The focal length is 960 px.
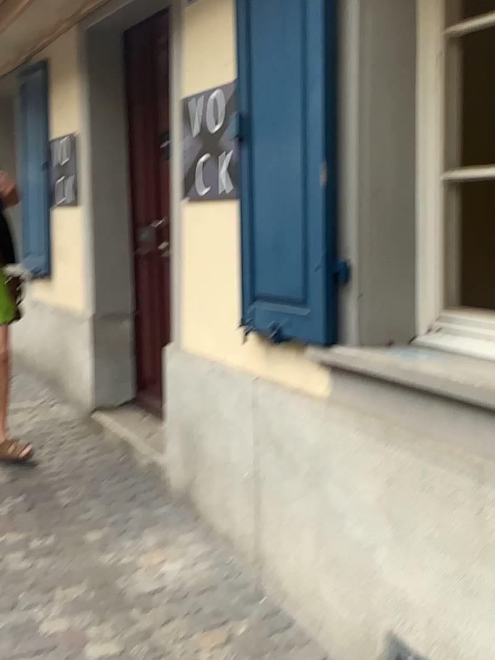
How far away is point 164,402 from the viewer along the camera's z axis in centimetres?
389

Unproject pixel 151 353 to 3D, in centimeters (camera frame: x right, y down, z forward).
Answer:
(-46, 11, 465)

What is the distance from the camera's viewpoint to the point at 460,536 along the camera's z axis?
2093mm

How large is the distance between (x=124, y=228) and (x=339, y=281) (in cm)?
242

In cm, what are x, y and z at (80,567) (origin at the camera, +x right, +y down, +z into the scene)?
(-58, 83, 334)

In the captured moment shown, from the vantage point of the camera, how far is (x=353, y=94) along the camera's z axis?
247 centimetres

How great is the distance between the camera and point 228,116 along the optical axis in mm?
3193

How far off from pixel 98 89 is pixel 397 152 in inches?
106

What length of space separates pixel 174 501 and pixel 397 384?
1800mm

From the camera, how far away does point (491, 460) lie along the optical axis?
201 cm

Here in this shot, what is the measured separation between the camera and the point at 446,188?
259 cm

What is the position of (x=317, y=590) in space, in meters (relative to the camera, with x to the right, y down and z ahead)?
(0.20, 0.75, 2.74)

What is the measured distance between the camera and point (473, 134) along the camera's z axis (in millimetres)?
2689

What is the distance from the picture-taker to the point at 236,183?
10.4 ft

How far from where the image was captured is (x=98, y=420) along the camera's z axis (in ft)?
16.4
